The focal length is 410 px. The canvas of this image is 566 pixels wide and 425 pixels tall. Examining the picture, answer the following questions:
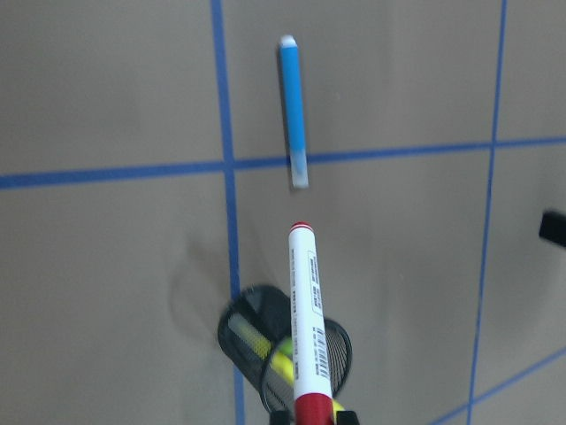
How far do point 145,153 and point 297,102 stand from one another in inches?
5.71

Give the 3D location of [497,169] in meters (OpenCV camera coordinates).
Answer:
(0.302, -0.063, 0.579)

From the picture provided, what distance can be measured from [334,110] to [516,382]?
61.0 cm

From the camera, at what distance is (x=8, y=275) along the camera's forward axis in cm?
29.9

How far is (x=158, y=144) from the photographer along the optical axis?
33.7cm

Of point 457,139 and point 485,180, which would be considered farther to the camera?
point 485,180

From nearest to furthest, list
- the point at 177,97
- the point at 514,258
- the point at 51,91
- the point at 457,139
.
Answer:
the point at 51,91
the point at 177,97
the point at 457,139
the point at 514,258

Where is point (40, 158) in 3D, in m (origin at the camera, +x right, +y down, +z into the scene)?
(-0.176, -0.040, 0.296)

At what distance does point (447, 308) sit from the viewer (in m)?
0.58

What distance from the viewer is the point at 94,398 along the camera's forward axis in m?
0.35

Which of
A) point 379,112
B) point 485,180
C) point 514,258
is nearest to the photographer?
point 379,112

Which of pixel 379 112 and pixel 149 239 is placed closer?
pixel 149 239

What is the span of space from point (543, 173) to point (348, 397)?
1.506ft

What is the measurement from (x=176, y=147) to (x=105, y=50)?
88 mm

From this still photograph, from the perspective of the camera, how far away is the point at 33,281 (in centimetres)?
30.8

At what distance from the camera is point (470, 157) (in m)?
0.54

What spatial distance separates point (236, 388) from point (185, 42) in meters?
0.33

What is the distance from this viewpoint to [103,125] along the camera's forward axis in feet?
1.03

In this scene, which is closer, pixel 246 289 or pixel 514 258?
pixel 246 289

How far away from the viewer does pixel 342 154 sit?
1.429 feet

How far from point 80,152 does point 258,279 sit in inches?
7.76

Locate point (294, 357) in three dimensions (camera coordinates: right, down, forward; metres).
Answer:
(0.005, 0.059, 0.171)

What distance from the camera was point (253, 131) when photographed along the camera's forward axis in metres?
0.38
